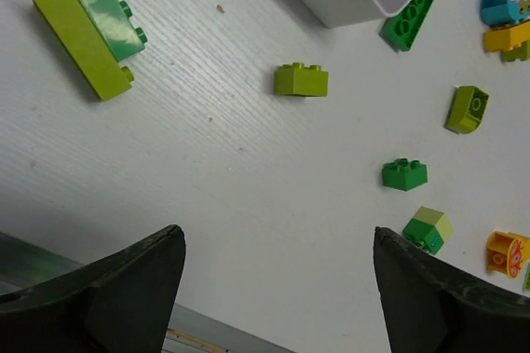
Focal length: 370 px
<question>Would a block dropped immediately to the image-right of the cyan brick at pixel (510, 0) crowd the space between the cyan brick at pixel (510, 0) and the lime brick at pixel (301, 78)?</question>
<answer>no</answer>
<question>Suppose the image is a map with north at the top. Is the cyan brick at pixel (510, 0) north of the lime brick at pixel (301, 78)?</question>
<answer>yes</answer>
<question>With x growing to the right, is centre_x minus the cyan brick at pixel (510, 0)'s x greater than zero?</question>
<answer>no</answer>
